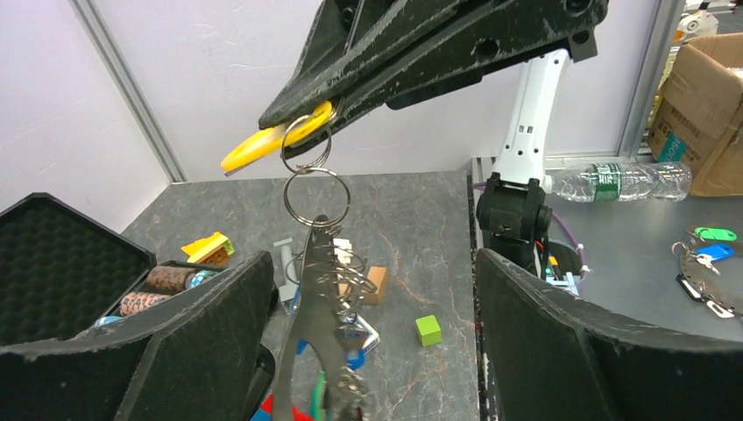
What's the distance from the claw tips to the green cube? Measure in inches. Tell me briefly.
The Euclidean distance from the gripper fingertips to the green cube is 13.7 inches.
